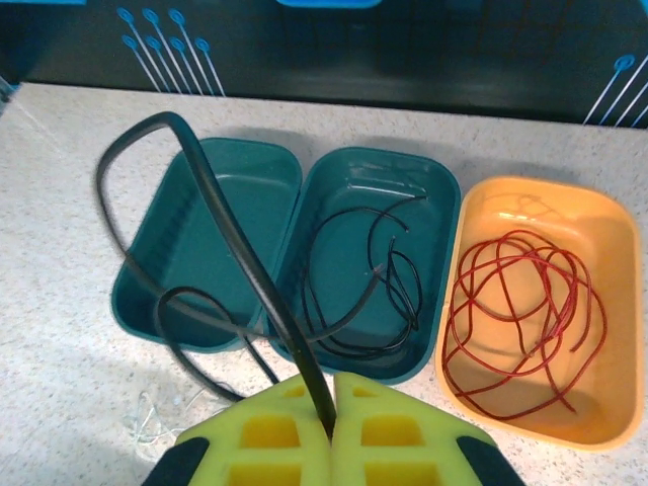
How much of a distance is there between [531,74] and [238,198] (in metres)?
0.383

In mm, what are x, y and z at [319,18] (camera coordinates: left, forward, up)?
(7, 452, 262)

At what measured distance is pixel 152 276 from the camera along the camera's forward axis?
1.503 feet

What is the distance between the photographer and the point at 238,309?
0.451 metres

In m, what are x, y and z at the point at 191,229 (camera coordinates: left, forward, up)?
(0.168, 0.498, 0.022)

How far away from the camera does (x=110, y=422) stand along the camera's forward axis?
1.376 feet

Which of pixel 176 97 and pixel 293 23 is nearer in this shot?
pixel 293 23

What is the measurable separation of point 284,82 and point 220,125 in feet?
0.361

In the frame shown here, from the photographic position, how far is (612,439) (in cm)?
30.2

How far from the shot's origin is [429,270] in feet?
1.435

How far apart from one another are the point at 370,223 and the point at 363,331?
5.10 inches

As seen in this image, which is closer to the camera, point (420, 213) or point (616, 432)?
point (616, 432)

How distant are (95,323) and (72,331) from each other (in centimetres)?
2.9

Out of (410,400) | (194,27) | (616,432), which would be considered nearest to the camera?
(410,400)

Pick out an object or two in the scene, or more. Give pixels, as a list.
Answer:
- black cable [234, 231]

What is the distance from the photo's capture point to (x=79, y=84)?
2.105 feet

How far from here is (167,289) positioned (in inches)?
18.44

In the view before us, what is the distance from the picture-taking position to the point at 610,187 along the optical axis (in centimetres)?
45.9
